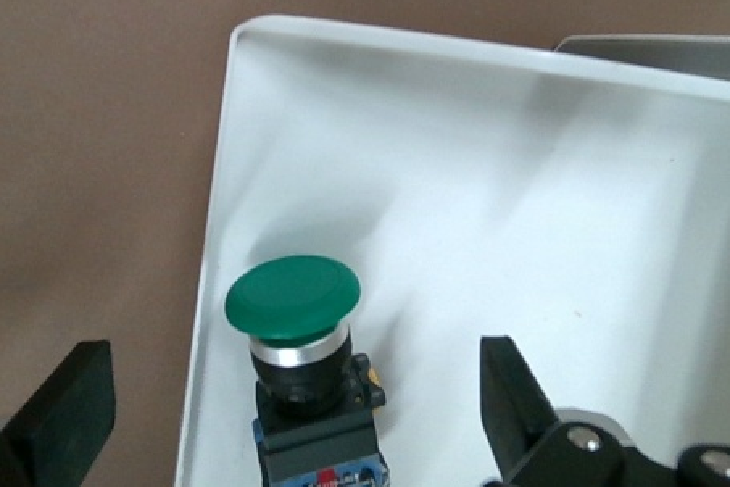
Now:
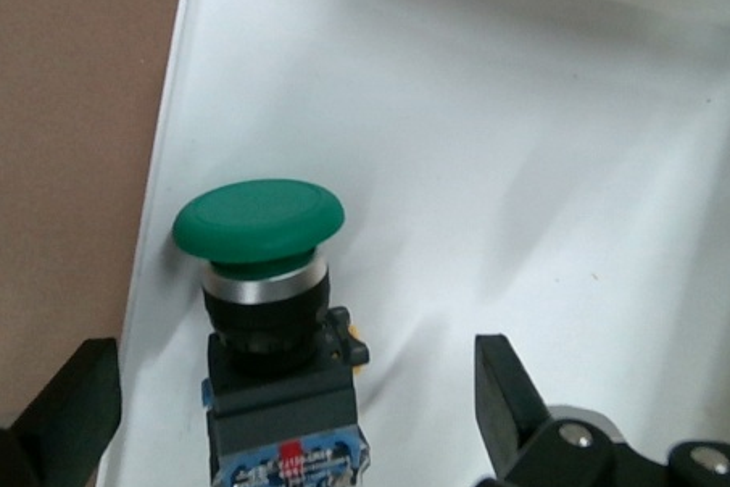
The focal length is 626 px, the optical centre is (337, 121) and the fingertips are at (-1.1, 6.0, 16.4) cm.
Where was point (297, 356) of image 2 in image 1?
[328, 402]
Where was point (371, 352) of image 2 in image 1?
[387, 395]
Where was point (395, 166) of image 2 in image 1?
[404, 232]
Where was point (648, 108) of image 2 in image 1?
[617, 170]
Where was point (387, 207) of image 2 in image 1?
[397, 267]
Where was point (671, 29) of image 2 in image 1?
[633, 103]
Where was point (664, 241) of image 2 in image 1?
[639, 280]
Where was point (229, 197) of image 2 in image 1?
[268, 278]
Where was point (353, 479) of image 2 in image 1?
out of view
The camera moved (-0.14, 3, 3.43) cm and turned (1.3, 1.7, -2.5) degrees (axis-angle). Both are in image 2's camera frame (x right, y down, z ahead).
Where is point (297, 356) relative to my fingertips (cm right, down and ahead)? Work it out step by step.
Same point in image 1: (328, 402)
Lens distortion: small
With the camera's turn undone = (328, 402) rotated by (-1.3, -1.7, 2.5) degrees = (297, 419)
Disparity in y = 419 − 356 = 63 px
Pixels from centre = 419 − 121 = 298 px
Depth = (focal length × move down − pixels from centre × move ahead) ÷ disparity = (626 × 3 − 298 × 3.43) ÷ 63 = (1878 − 1022.14) ÷ 63 = 855.86 ÷ 63 = 13.6 cm
Right of the camera = (x − centre x) × depth ÷ focal length = (297 − 337) × 13.6 ÷ 626 = -0.9 cm
Down from the camera = (y − centre y) × depth ÷ focal length = (356 − 121) × 13.6 ÷ 626 = 5.1 cm
Offset = (right, down, depth) − fingertips = (-0.9, 5.1, 13.6) − (-1.1, 6.0, 16.4) = (0.2, -0.9, -2.8) cm
Would closing now pinch that exact spot? maybe
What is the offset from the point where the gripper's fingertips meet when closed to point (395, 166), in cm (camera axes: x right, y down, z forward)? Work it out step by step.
Same point in image 1: (404, 232)
Lens distortion: small
With the camera's turn undone = (404, 232) rotated by (-1.3, -1.7, 2.5) degrees = (380, 249)
Disparity in y = 249 − 166 = 83 px
Pixels from centre = 249 − 121 = 128 px
Depth = (focal length × move down − pixels from centre × move ahead) ÷ disparity = (626 × 3 − 128 × 3.43) ÷ 83 = (1878 − 439.04) ÷ 83 = 1438.96 ÷ 83 = 17.3 cm
Right of the camera = (x − centre x) × depth ÷ focal length = (395 − 337) × 17.3 ÷ 626 = 1.6 cm
Down from the camera = (y − centre y) × depth ÷ focal length = (166 − 121) × 17.3 ÷ 626 = 1.2 cm
Offset = (right, down, depth) − fingertips = (1.6, 1.2, 17.3) − (-1.1, 6.0, 16.4) = (2.7, -4.8, 0.9) cm
Would closing now pinch that exact spot? no
